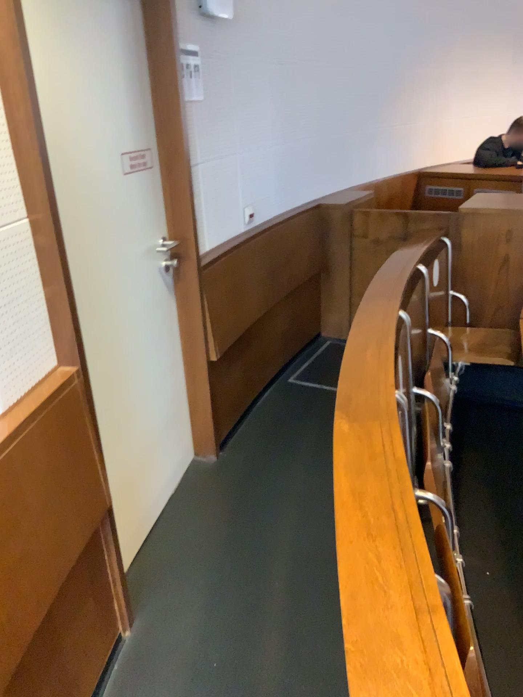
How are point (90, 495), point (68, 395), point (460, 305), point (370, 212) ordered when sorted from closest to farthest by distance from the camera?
point (68, 395)
point (90, 495)
point (460, 305)
point (370, 212)

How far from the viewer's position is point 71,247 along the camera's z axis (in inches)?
63.9

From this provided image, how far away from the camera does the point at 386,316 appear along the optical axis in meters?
1.94

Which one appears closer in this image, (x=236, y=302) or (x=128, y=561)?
(x=128, y=561)

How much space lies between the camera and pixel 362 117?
13.4ft

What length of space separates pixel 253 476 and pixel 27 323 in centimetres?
140

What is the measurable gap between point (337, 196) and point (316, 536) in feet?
8.17

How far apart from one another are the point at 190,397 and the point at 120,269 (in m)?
0.79

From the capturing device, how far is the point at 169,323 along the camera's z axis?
7.59ft

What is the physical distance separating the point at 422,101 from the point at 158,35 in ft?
11.6

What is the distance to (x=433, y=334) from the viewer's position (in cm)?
245

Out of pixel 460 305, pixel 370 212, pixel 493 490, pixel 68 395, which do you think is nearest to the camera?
pixel 68 395

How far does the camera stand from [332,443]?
131 centimetres

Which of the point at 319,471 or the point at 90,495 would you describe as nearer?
the point at 90,495

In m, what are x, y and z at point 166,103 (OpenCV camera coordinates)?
(-0.32, -0.81, 2.01)

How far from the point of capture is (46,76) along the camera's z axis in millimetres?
1442

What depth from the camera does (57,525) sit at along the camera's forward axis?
4.33 ft

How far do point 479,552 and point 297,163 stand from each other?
7.40ft

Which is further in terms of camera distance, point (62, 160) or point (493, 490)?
point (493, 490)

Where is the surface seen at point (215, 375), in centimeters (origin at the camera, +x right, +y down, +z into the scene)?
(-20, 16, 262)

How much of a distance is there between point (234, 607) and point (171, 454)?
28.7 inches

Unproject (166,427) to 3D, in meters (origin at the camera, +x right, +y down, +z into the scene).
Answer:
(-0.37, 0.34, 2.33)

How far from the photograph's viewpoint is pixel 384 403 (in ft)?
4.68
